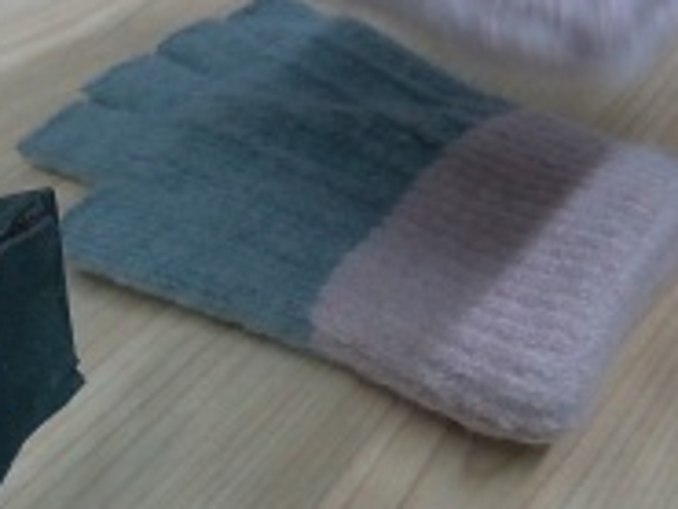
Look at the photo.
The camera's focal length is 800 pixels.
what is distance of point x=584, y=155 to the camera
~0.172 m.
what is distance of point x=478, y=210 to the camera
~0.165 m.
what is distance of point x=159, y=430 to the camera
~0.148 m.
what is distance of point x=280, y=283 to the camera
~0.161 m.
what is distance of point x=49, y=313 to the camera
~0.086 m.
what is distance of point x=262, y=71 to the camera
~0.211 m.
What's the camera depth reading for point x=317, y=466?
~0.140 m.
